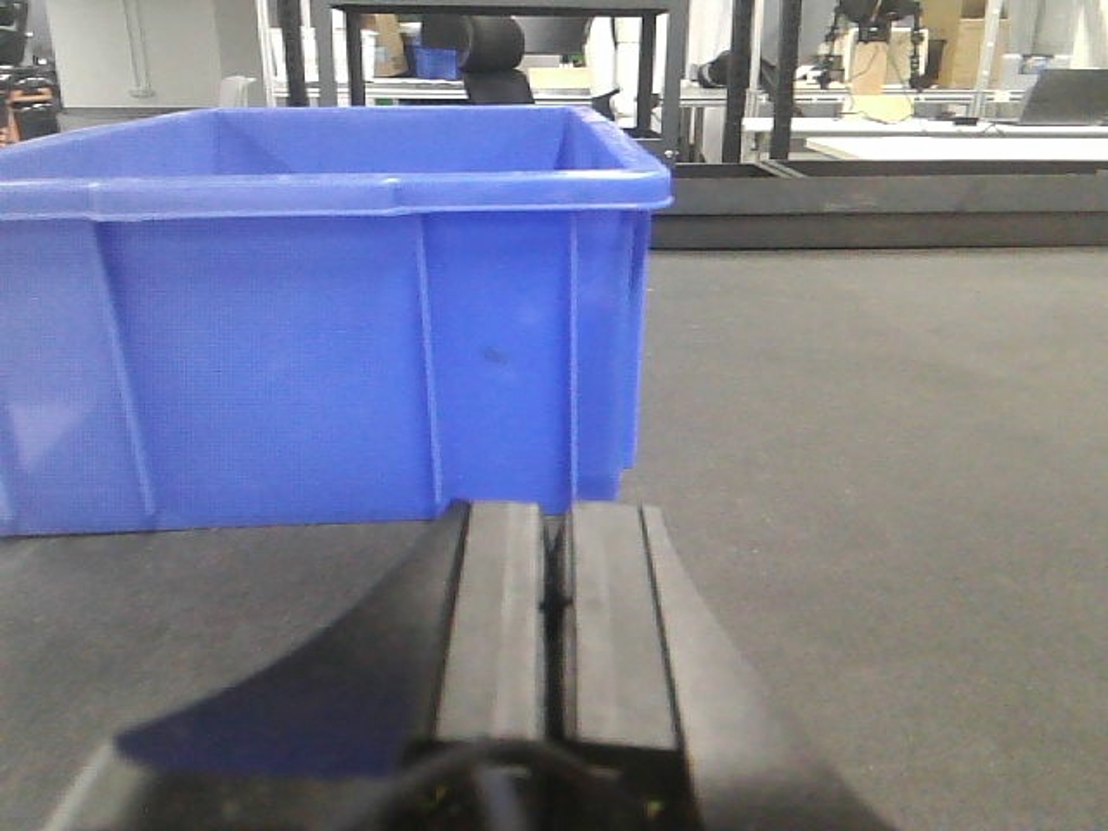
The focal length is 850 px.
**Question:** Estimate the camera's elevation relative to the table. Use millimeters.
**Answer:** 214

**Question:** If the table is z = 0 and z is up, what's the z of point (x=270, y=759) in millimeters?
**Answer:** 167

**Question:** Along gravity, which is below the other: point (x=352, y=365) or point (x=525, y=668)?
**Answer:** point (x=352, y=365)

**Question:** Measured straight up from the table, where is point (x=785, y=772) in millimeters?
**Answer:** 160

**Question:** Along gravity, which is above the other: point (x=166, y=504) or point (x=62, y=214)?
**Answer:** point (x=62, y=214)

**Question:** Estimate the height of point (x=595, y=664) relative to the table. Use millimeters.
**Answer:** 159

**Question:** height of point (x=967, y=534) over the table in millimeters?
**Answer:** 0

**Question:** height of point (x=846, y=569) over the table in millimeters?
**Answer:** 0

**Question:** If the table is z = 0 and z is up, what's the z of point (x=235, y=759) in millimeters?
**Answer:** 167

